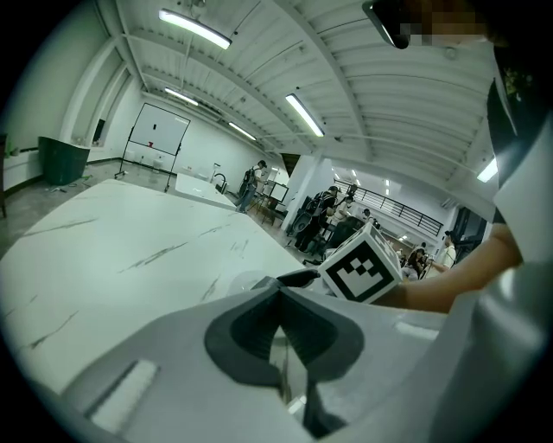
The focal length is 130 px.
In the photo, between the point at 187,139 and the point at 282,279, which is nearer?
the point at 282,279

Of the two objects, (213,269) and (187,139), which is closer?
(213,269)

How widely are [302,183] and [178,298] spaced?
405.3cm

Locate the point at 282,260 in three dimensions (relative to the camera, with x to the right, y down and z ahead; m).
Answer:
(0.017, 0.133, 0.439)

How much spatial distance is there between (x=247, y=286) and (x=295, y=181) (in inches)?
171.07

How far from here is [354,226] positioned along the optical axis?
71.06 inches

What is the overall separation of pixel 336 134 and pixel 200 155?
4.582 m

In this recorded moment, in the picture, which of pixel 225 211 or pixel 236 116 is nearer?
pixel 225 211

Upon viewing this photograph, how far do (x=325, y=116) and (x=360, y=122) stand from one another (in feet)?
2.715

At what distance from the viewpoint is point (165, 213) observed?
336 millimetres

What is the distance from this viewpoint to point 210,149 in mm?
4242

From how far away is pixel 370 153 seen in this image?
8.031 ft

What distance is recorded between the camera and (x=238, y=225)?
554mm

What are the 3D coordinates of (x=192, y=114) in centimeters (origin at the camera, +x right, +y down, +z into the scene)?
(-305.6, -381.6, 335.5)

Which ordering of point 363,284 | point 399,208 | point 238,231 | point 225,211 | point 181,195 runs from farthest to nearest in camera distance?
1. point 399,208
2. point 181,195
3. point 225,211
4. point 238,231
5. point 363,284

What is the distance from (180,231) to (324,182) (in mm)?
4589

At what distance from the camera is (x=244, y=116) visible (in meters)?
3.682

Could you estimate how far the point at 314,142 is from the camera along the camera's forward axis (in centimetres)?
362.1

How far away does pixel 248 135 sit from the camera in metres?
4.295

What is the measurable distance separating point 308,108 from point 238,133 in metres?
3.194

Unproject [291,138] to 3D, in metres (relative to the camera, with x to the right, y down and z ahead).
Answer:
(0.456, -2.805, 3.968)

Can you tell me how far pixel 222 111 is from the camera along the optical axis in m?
3.280

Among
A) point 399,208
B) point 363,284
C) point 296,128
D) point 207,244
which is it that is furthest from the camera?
point 399,208
